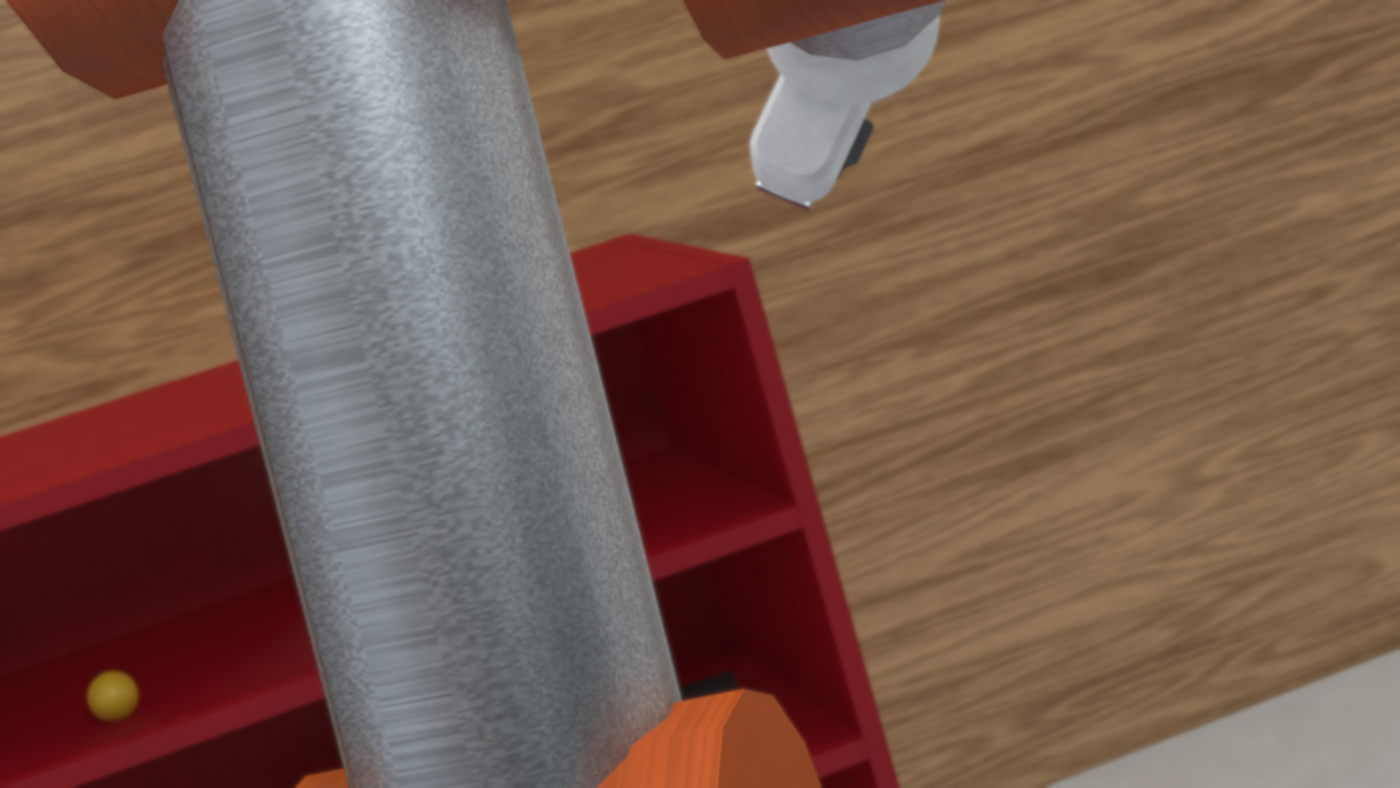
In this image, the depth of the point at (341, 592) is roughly 0.52m.
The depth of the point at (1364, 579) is 2.95m.
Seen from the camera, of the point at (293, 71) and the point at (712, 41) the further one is the point at (712, 41).
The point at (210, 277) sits 2.56m from the camera.
